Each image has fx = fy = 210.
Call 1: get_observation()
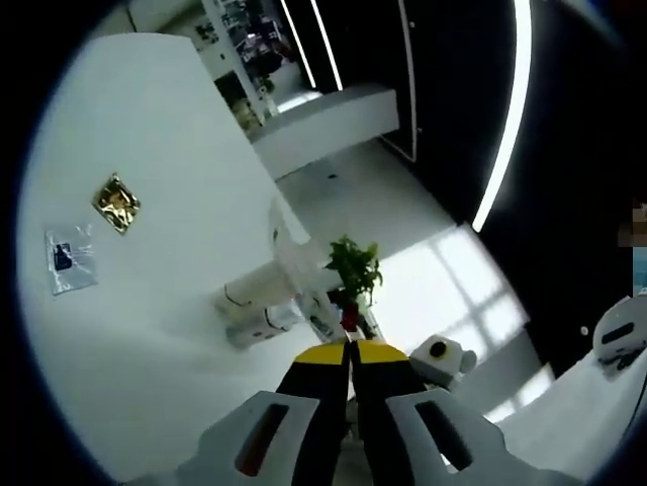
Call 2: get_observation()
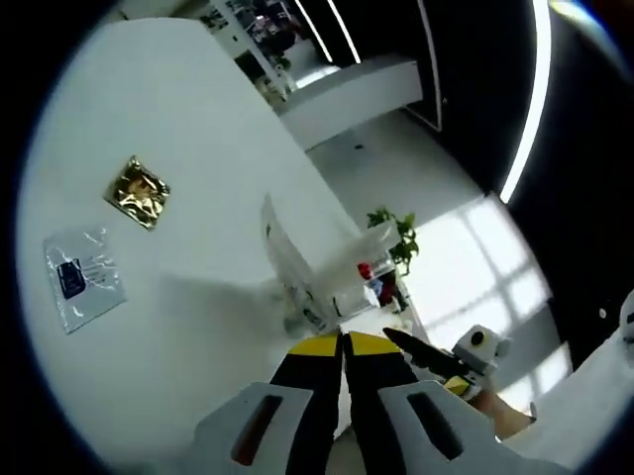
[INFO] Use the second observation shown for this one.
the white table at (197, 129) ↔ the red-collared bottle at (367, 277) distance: 0.4 m
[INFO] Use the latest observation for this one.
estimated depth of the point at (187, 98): 0.2 m
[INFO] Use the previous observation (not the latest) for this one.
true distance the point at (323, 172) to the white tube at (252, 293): 3.4 m
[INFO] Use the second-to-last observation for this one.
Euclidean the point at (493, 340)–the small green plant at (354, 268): 2.1 m
